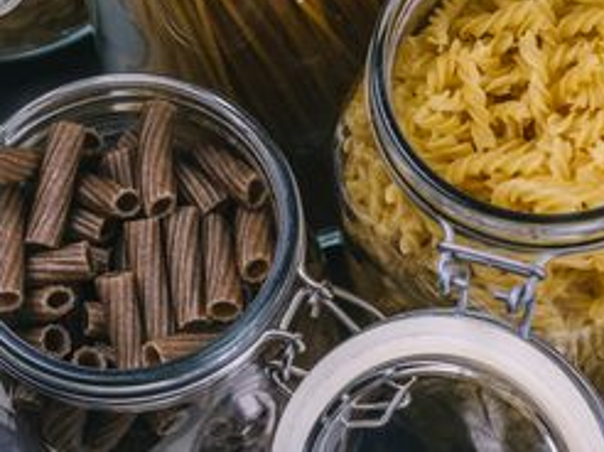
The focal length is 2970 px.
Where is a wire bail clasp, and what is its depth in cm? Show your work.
Position in the image: (465, 278)
Opposite edges: (438, 251), (536, 300)
Size in pixels = √((536 − 438)² + (300 − 251)²) = 110 px
True size ≈ 3.0 cm
Depth = focal length × true size / size in pixels = 2970 × 3.0 / 110 = 81.0 cm
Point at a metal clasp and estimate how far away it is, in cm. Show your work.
Position in the image: (295, 340)
Opposite edges: (266, 372), (347, 291)
Size in pixels = √((347 − 266)² + (372 − 291)²) = 115 px
True size ≈ 3.2 cm
Depth = focal length × true size / size in pixels = 2970 × 3.2 / 115 = 82.6 cm
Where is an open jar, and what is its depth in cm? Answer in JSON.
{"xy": [553, 141], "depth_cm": 82.3}
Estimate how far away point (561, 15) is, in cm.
85.8
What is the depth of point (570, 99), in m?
0.83
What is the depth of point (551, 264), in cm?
82.3
